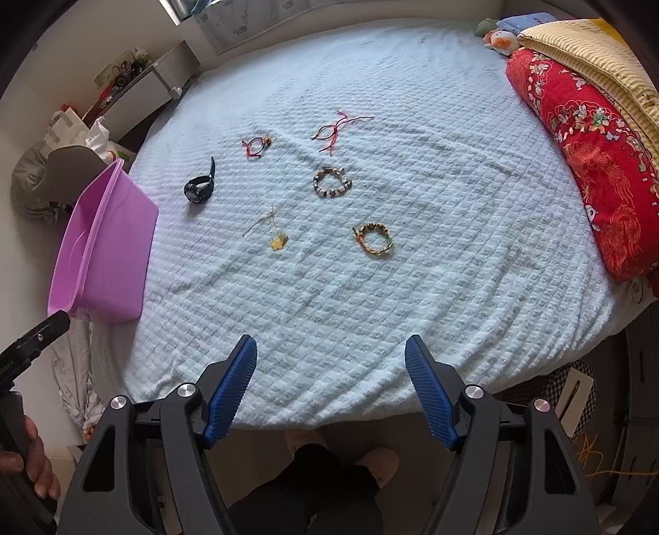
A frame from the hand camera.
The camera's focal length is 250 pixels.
Between pixel [151, 262] and pixel [143, 396], the one lying at greater depth is pixel [151, 262].
The direct distance between pixel [154, 282] and pixel [513, 255] works out to 67.6 cm.
In camera coordinates, pixel [478, 382] has a depth of 28.0 cm.
The z-distance from the camera to pixel [421, 467] is 69.1 cm.
